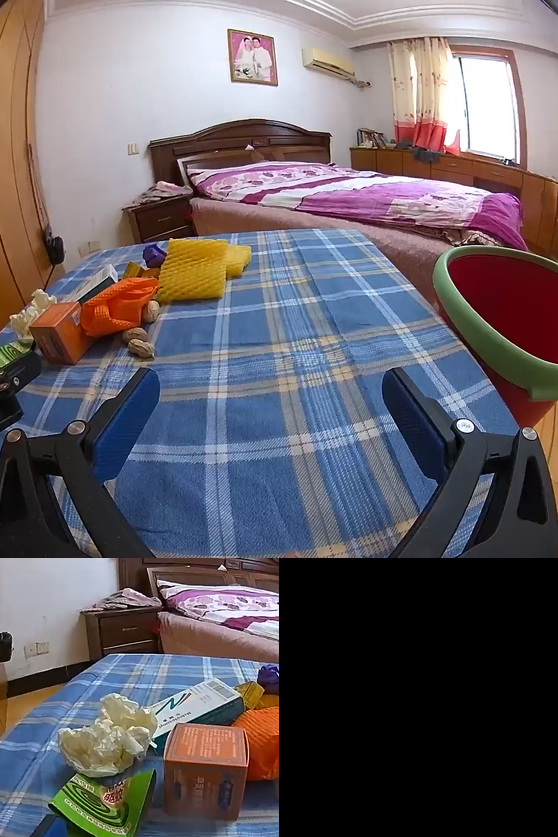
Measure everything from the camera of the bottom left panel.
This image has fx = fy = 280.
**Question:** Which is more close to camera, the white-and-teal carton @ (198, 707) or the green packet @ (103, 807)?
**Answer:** green packet

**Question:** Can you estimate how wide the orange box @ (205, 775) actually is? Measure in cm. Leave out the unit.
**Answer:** 4.8

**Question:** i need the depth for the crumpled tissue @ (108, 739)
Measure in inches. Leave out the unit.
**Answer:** 7.8

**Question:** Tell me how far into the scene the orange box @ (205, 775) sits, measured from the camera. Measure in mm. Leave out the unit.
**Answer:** 154

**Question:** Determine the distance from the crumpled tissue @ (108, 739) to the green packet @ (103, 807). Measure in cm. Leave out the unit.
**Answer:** 5.0

